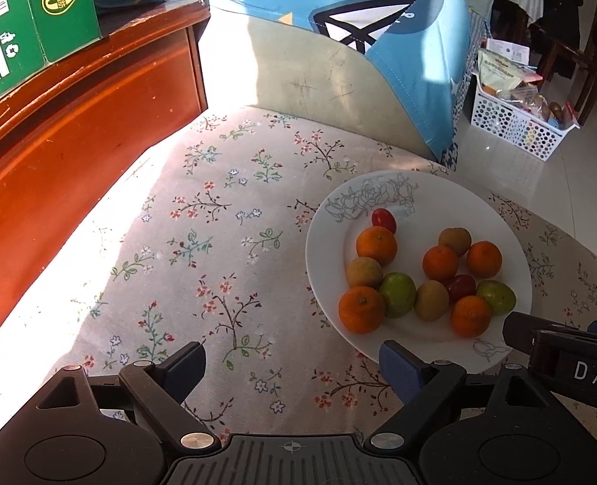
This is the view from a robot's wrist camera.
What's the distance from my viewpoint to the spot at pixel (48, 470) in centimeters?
3.7 cm
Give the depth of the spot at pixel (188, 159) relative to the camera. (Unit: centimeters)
34.9 cm
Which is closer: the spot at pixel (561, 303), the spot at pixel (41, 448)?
the spot at pixel (41, 448)
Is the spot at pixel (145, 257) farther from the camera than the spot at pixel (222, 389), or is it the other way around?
the spot at pixel (145, 257)
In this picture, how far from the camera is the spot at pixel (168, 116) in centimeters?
37.1 cm
